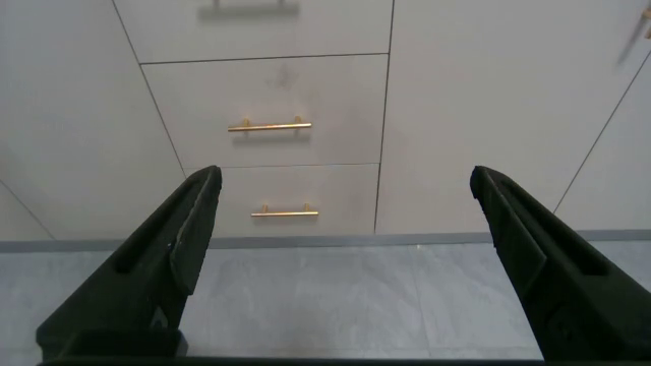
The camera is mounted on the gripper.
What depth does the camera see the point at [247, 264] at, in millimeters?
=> Estimated at 901 millimeters.
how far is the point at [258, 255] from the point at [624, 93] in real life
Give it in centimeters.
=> 87.2 centimeters
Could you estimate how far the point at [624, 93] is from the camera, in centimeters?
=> Around 60.4 centimeters.
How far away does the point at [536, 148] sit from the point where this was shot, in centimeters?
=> That's 70.2 centimeters.
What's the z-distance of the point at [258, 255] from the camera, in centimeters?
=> 91.8 centimeters.
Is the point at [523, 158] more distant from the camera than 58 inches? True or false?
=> false
